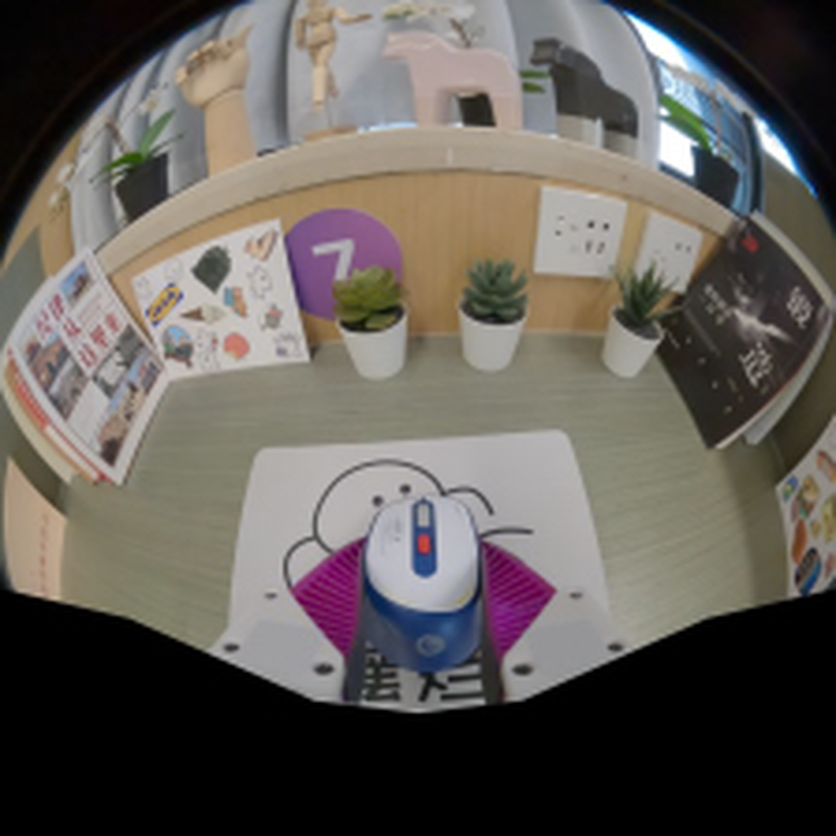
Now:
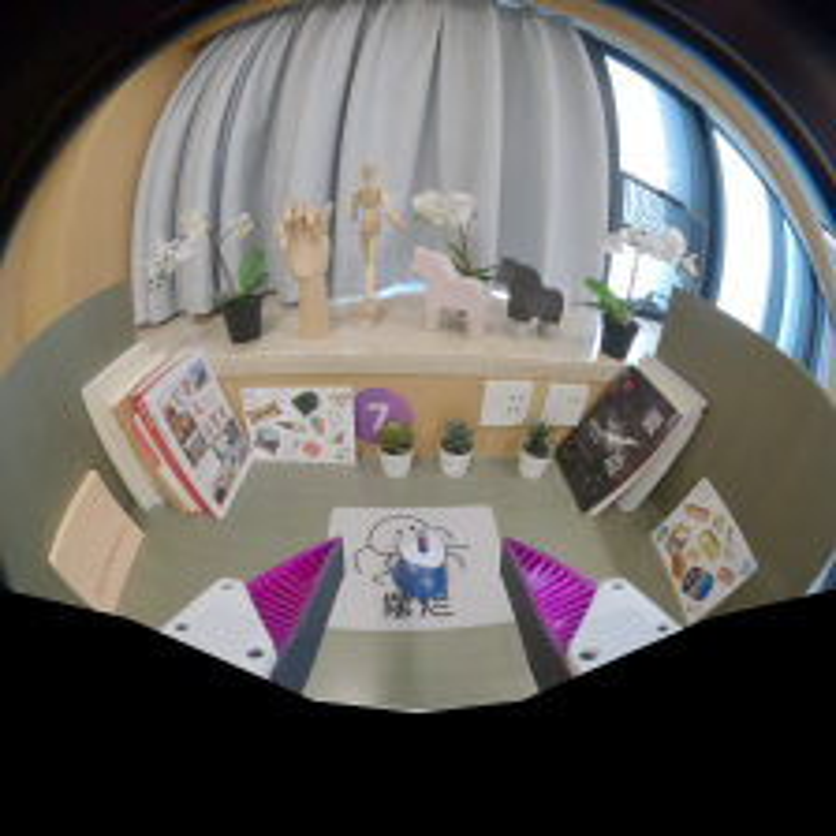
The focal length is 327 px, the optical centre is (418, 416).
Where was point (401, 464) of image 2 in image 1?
[385, 351]
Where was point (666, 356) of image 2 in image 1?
[778, 220]
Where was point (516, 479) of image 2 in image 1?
[603, 377]
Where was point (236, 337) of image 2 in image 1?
[132, 215]
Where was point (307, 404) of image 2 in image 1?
[215, 271]
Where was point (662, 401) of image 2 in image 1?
[803, 279]
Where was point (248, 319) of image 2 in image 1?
[145, 185]
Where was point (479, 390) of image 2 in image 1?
[530, 203]
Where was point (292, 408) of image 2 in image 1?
[197, 284]
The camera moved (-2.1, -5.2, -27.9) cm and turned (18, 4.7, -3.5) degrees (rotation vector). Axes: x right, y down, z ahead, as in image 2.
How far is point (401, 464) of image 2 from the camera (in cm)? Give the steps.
Match in image 1: (385, 351)
Lens distortion: small
Without the rotation = (385, 351) rotated by (-18, -4.7, 3.5) degrees = (359, 452)
Shift in x = 359 - 401 = -42 px
Pixels from centre = 359 - 418 = -59 px
Depth = (focal length * move right - pixels from centre * move ahead) / shift = (327 * (-2.1) - (-59) * (-27.9)) / (-42) = (-686.7 - 1646.1) / (-42) = -2332.8 / (-42) = 55.5 cm
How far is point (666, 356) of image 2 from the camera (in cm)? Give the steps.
Match in image 1: (778, 220)
Lens distortion: too large to triangulate
Depth by eye ≈ 47.6 cm
